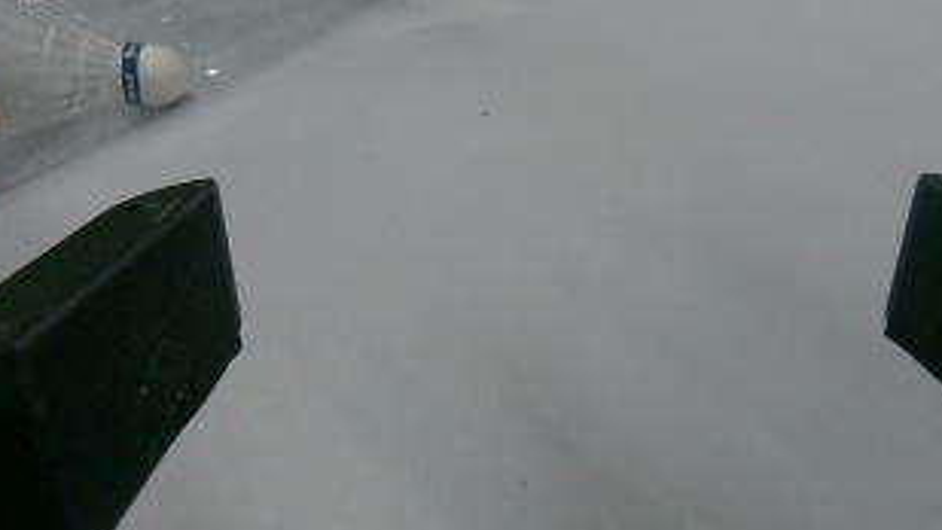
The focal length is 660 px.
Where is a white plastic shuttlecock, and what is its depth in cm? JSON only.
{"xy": [56, 71], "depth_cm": 25.4}
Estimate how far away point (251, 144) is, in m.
0.263
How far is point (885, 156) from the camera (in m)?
0.228
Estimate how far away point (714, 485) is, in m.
0.157
